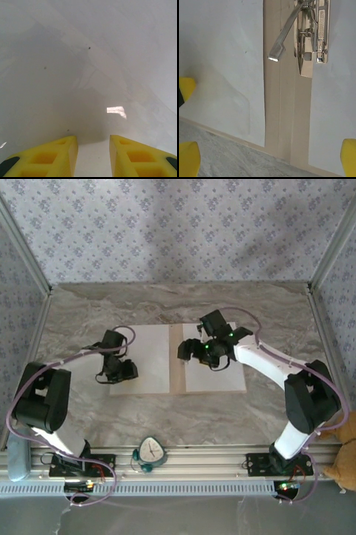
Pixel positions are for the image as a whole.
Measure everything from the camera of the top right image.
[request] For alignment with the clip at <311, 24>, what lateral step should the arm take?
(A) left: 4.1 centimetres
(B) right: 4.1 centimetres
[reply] (B) right: 4.1 centimetres
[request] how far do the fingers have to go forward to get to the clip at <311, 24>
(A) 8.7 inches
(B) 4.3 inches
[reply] (B) 4.3 inches
